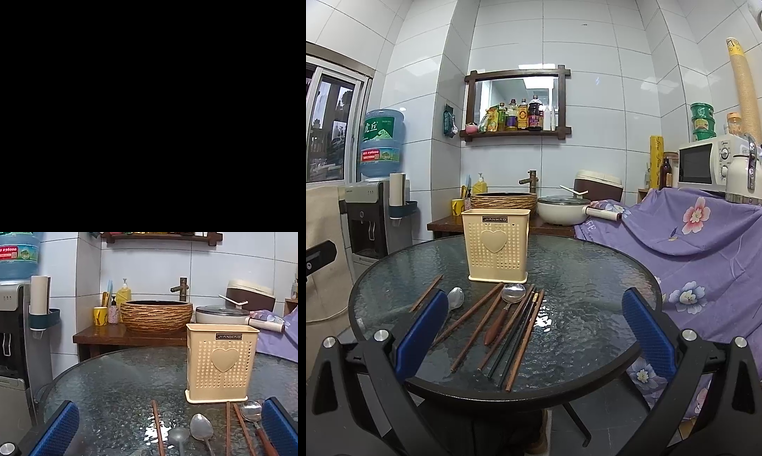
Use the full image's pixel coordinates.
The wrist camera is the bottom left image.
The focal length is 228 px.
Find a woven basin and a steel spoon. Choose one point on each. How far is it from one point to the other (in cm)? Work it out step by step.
Woven basin: at (156, 316), depth ≈ 105.6 cm
Steel spoon: at (201, 426), depth ≈ 34.7 cm
Difference across the image ≈ 26.6 cm
Depth difference = 105.6 − 34.7 = 70.9 cm
Total distance = √(difference across the image² + depth difference²) = √(26.6² + 70.9²) = 75.7 cm
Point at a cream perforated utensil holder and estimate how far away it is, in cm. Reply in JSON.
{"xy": [221, 364], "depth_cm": 44.1}
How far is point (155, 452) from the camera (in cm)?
30.5
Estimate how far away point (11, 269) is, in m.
0.81
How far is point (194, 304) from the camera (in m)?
1.49
